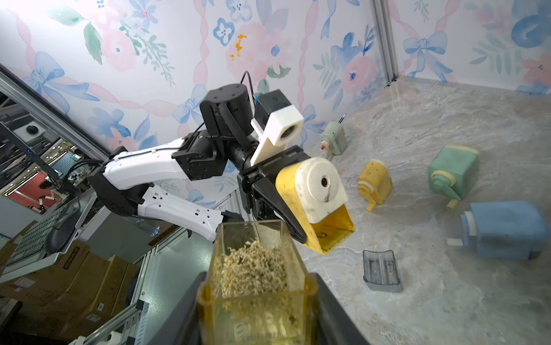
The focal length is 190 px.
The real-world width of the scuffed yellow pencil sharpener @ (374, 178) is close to 8.3 centimeters.
